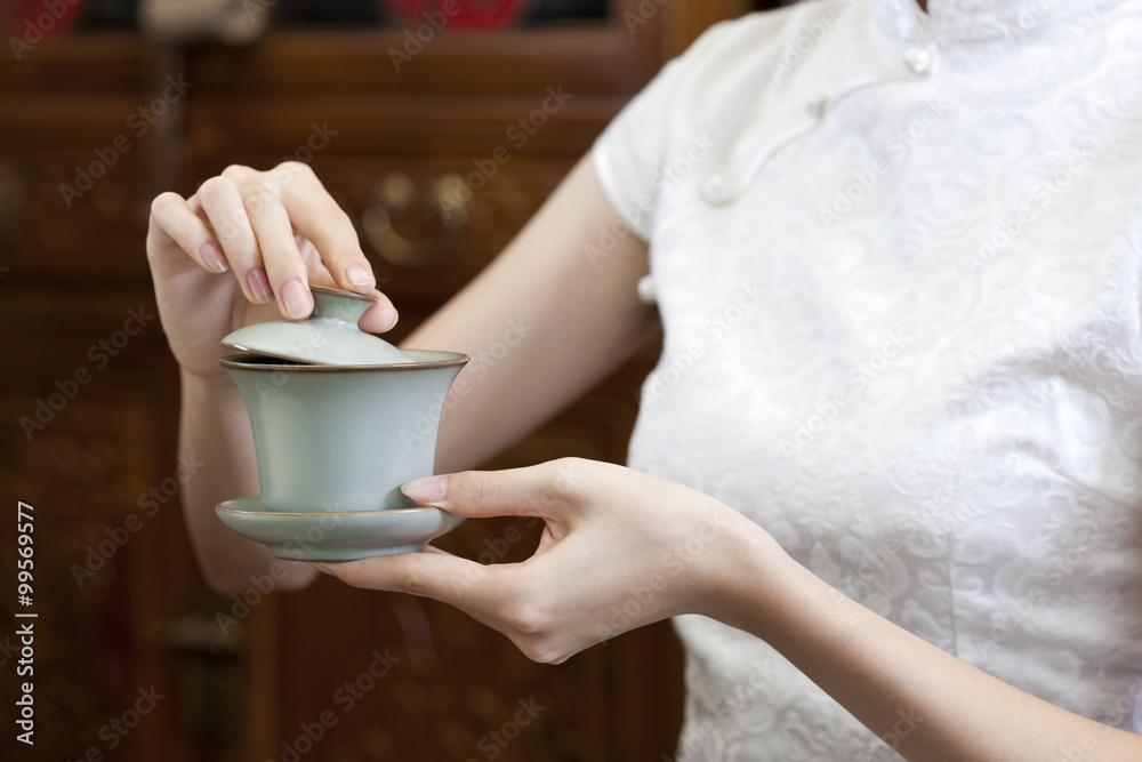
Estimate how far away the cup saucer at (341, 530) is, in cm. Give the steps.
Edges: (215, 509), (464, 522)
Real span: about 9.7 cm
Span in the image = sqrt((464 - 215)^2 + (522 - 509)^2) = 249 px
Focal length: about 2590 px
Depth = focal length * real span / span in the image = 2590 * 9.7 / 249 = 100.9 cm
